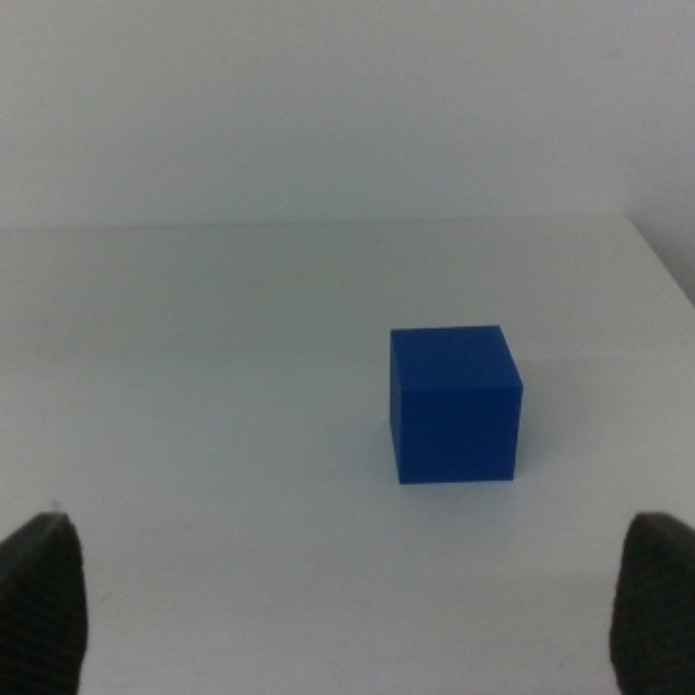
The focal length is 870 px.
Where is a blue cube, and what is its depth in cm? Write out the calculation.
Position in the image: (454, 402)
Opposite edges: (453, 326), (459, 480)
Apparent span = √((459 − 453)² + (480 − 326)²) = 154 px
Physical span ≈ 6.8 cm
Depth = focal length × physical span ÷ apparent span = 870 × 6.8 ÷ 154 = 38.4 cm
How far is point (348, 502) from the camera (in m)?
0.375
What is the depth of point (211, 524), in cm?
36.7
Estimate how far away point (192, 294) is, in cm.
54.8
